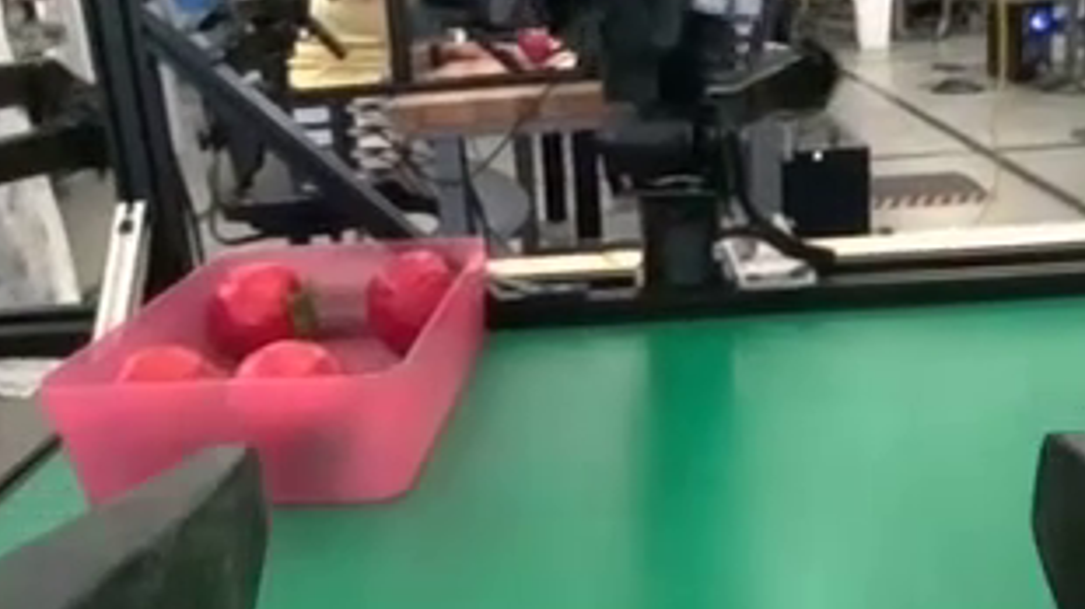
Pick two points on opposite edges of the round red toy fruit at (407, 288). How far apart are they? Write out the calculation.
Actual span ≈ 6.3 cm
Edge pixels: (377, 333), (433, 252)
Span in the image = √((433 − 377)² + (333 − 252)²) = 98 px
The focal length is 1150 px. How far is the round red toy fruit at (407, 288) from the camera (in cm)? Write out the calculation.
Distance from the camera = focal length × actual span ÷ span in the image = 1150 × 6.3 ÷ 98 = 73.9 cm
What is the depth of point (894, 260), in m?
0.820
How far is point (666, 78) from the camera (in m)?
0.710
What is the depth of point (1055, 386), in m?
0.604
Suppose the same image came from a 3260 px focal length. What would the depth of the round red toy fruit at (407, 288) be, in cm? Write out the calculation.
Distance from the camera = focal length × actual span ÷ span in the image = 3260 × 6.3 ÷ 98 = 209.6 cm
